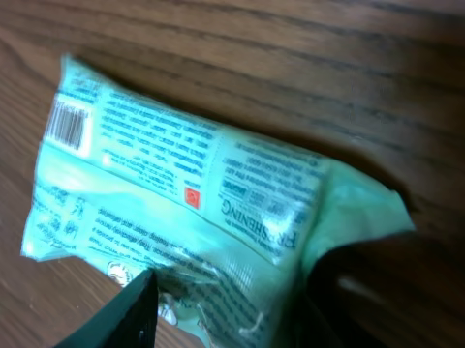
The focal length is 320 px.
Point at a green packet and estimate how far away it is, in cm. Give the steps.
Location: (176, 194)
Edges: (168, 321), (243, 130)
Apparent size = sqrt((243 - 168)**2 + (321 - 130)**2) = 205 px
Real size ~ 5.8 cm
Distance = focal length * real size / apparent size = 320 * 5.8 / 205 = 9.1 cm
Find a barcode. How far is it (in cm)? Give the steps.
Location: (68, 115)
Edges: (62, 142), (74, 105)
Apparent size = sqrt((74 - 62)**2 + (142 - 105)**2) = 39 px
Real size ~ 1.4 cm
Distance = focal length * real size / apparent size = 320 * 1.4 / 39 = 11.5 cm
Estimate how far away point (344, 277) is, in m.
0.086
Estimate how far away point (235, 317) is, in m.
0.080
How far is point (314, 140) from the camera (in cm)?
8.3
